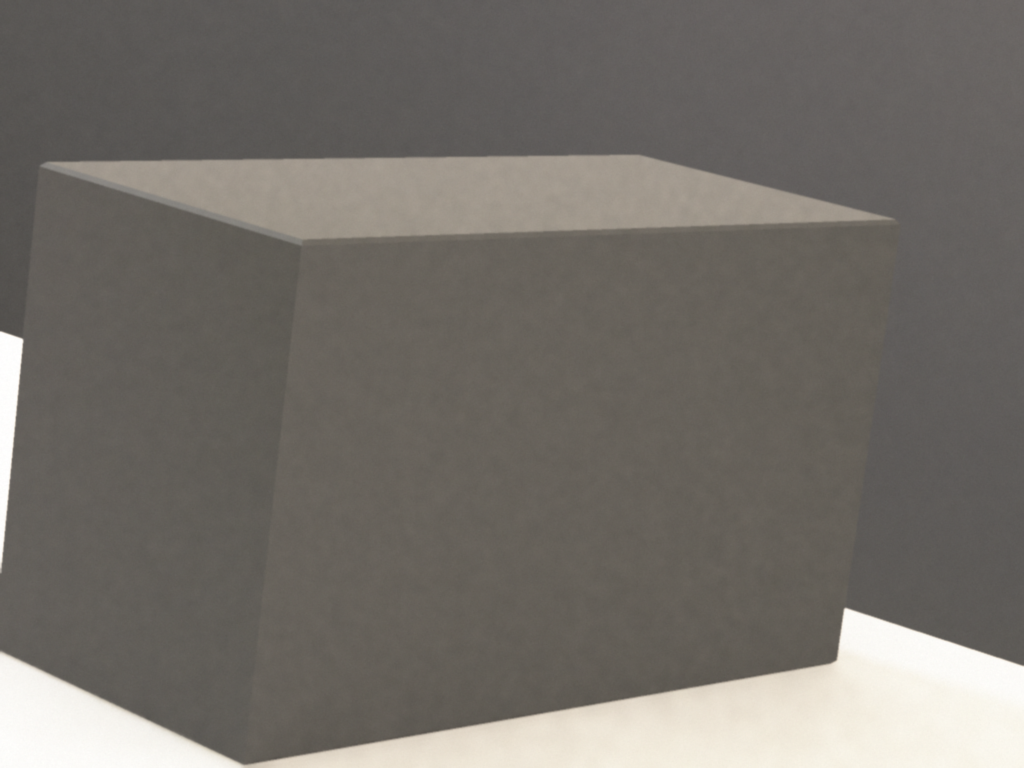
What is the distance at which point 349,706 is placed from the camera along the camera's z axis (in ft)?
1.83

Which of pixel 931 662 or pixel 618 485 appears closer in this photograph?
pixel 618 485

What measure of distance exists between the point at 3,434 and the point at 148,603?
19.5 cm

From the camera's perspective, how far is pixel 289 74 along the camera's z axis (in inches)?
39.91

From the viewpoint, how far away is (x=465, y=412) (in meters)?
0.56

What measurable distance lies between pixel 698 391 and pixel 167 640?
0.11 m

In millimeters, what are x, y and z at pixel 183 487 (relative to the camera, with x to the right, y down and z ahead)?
(-52, 16, 552)

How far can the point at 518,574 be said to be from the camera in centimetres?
58.0

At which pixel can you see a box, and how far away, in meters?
(432, 438), 0.558 meters

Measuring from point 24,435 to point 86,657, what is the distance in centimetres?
3.9

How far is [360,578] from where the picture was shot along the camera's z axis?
0.55m

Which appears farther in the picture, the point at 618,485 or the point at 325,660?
the point at 618,485

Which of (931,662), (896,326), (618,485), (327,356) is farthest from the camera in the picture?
(896,326)

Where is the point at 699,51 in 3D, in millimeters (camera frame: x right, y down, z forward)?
(49, -87, 913)

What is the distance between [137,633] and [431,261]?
0.08 meters

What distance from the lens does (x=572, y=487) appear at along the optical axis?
584 mm

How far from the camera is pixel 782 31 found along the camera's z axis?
35.22 inches

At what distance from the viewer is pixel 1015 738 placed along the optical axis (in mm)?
614
